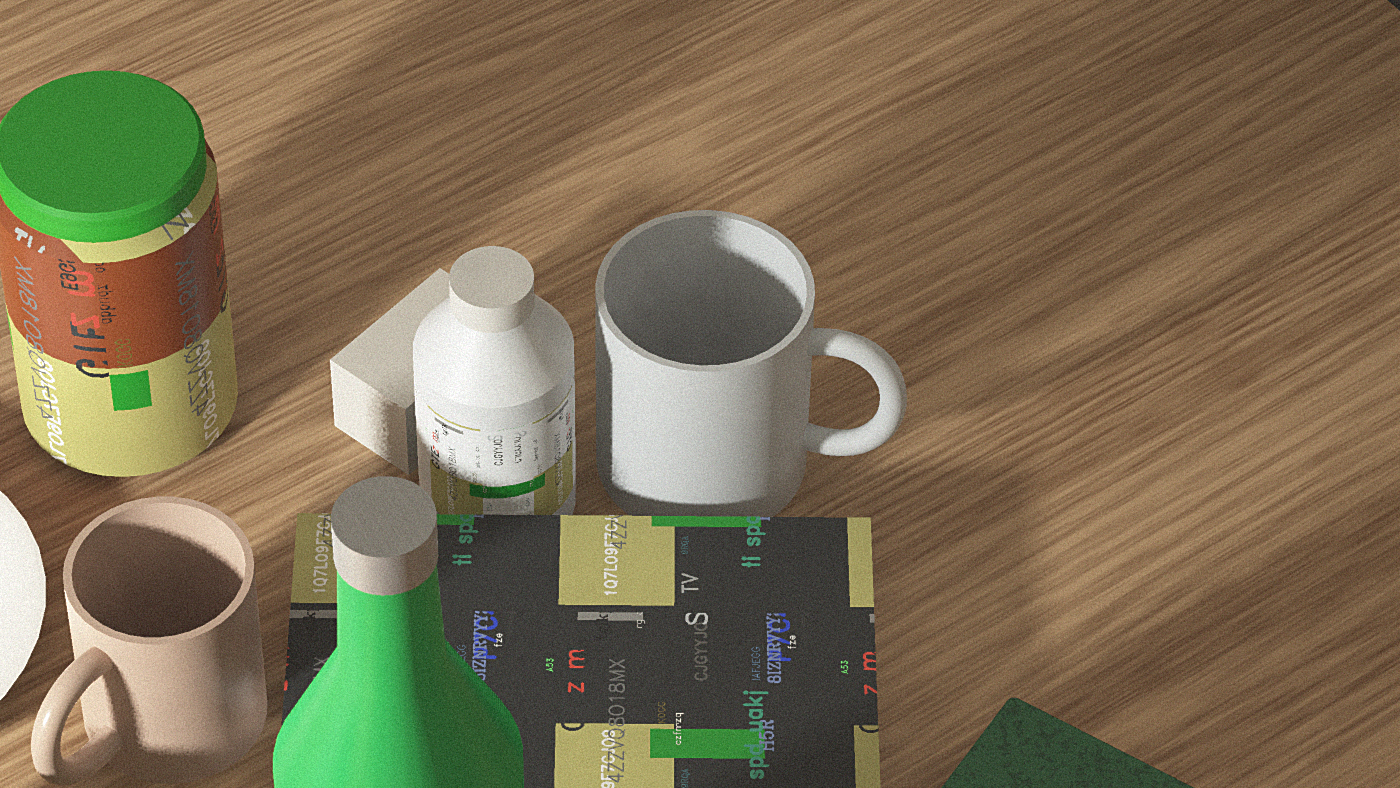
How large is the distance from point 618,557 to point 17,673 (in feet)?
0.72

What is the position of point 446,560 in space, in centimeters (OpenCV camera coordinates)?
(-9.2, 6.0, 159.7)

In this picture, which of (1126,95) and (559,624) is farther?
(1126,95)

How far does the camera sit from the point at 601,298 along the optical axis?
1591 mm

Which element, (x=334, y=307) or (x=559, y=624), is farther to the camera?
(x=334, y=307)

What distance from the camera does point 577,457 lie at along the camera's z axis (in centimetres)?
166.3

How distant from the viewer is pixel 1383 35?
1.82 metres

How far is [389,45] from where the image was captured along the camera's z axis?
5.931ft

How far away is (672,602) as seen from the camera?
62.42 inches

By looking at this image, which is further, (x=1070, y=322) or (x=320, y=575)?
(x=1070, y=322)

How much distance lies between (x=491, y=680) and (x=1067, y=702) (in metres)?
0.21

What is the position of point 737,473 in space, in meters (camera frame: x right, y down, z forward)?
(0.014, 0.029, 1.614)

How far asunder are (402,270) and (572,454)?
0.475 feet

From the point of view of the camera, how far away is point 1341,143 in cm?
177.9

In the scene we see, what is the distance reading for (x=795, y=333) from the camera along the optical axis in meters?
1.58

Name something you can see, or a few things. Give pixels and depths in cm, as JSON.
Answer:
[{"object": "jar", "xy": [115, 273], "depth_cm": 156.3}]

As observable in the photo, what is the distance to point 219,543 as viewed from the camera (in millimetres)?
1548

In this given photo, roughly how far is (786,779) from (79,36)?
484mm
